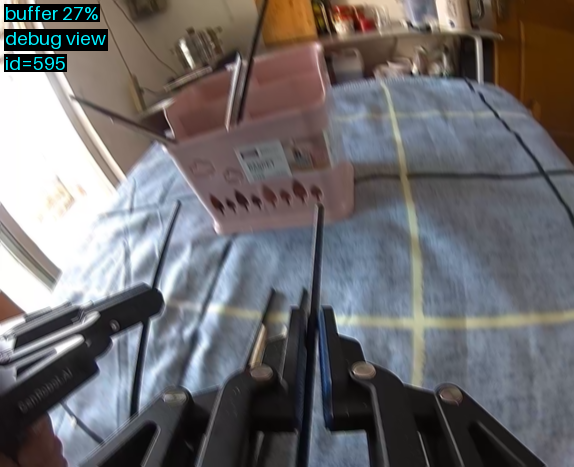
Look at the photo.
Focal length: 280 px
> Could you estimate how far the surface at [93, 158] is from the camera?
120.4 centimeters
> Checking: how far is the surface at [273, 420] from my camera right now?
6.2 centimeters
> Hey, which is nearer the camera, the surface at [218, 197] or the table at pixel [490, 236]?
The table at pixel [490, 236]
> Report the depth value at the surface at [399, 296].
17.6 centimeters
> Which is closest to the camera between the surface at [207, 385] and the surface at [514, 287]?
The surface at [514, 287]
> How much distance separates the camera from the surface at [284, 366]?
8.1 centimeters
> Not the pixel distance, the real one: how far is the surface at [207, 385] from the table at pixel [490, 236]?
24.5 centimeters
